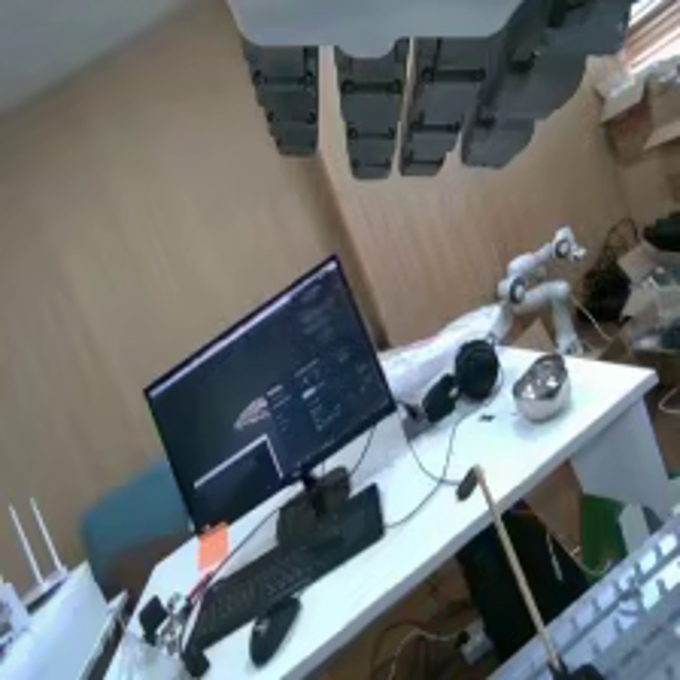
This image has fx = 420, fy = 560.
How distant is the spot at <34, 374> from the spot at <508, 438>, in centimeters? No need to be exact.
about 280 cm
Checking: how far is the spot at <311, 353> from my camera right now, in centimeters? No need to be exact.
about 103 cm
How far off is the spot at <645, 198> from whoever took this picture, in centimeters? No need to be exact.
about 304 cm
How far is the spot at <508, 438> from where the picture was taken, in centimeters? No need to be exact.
about 82 cm
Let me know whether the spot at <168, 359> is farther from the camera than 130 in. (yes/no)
no
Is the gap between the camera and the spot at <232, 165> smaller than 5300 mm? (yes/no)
yes
